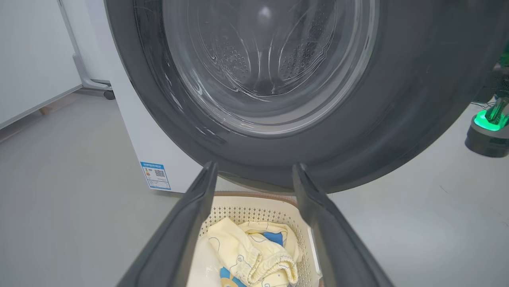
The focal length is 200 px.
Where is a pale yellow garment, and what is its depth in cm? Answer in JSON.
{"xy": [259, 261], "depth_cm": 36.3}
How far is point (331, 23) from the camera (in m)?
0.308
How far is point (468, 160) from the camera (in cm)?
84.4
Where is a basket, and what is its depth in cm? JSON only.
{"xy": [246, 206], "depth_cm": 47.1}
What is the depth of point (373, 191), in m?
0.672
